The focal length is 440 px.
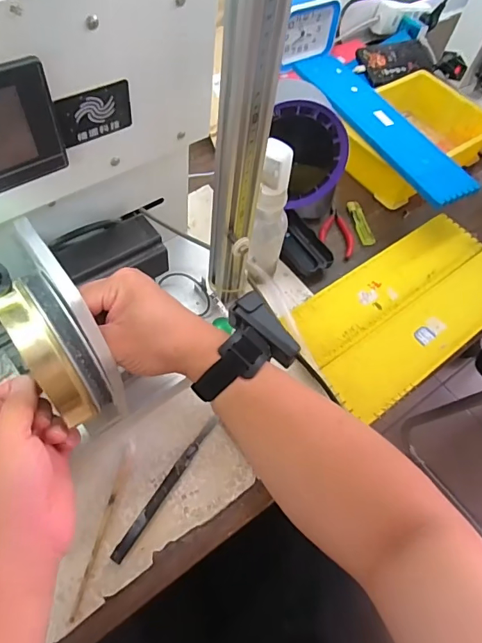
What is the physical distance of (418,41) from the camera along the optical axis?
874 millimetres

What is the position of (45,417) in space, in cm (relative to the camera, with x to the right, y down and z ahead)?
(-14.9, 7.3, 33.7)

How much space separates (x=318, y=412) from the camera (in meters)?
0.362

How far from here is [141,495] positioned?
444 mm

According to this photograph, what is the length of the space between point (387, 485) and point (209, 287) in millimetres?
276

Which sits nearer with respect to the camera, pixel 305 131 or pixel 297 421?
pixel 297 421

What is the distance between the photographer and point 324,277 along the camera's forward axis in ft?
2.012

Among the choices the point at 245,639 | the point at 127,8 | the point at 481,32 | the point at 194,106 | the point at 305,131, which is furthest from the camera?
the point at 481,32

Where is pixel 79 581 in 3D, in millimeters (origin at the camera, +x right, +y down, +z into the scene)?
(-146, 234, 402)

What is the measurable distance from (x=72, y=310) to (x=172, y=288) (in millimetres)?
245

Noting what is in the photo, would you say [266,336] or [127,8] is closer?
[127,8]

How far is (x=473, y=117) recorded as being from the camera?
714 mm

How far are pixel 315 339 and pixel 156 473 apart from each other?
0.793ft

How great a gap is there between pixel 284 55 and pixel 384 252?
1.408 feet

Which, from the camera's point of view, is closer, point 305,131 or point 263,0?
point 263,0

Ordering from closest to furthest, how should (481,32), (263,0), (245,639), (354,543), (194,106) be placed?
(263,0), (354,543), (194,106), (245,639), (481,32)

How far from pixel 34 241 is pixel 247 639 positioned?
45.8cm

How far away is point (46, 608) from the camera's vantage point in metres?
0.286

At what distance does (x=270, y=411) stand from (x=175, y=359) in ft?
0.292

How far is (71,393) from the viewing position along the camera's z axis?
0.329 m

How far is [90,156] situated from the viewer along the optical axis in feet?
1.191

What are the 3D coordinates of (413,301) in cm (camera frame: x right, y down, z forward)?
(22.8, -2.6, 58.7)

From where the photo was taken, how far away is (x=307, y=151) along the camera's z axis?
1.818ft
